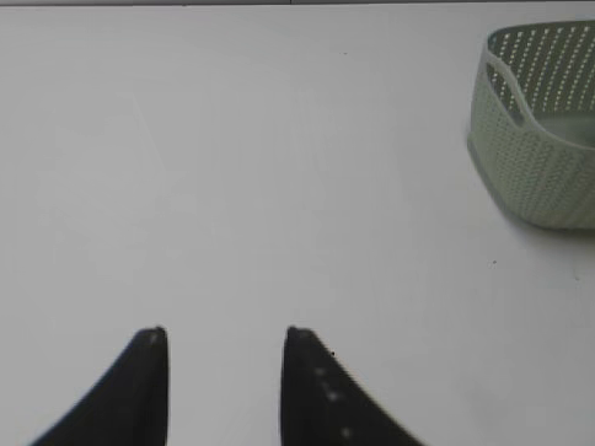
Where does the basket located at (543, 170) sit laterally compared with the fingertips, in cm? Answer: 21.1 cm right
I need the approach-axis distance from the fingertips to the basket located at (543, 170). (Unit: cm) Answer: 28.0 cm
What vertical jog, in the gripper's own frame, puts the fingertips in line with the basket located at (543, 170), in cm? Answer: 4.2 cm down
